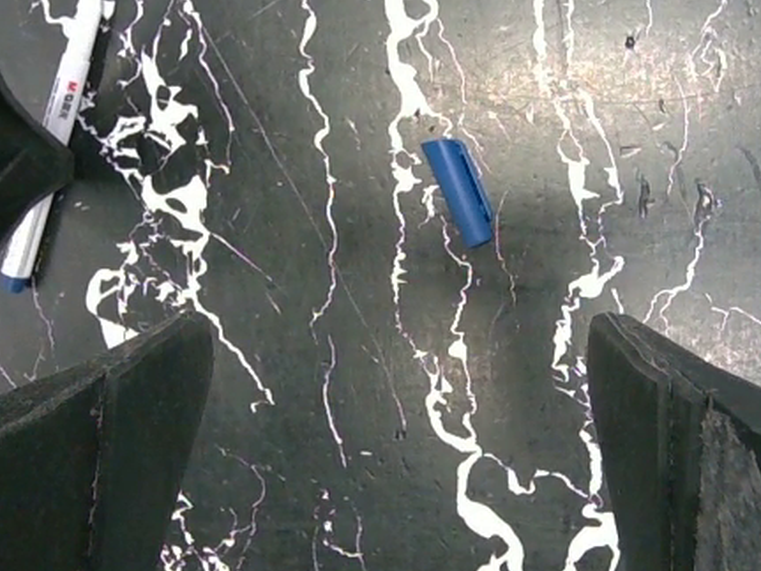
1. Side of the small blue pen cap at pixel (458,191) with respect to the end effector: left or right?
right
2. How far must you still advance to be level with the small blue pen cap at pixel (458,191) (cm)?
10 centimetres
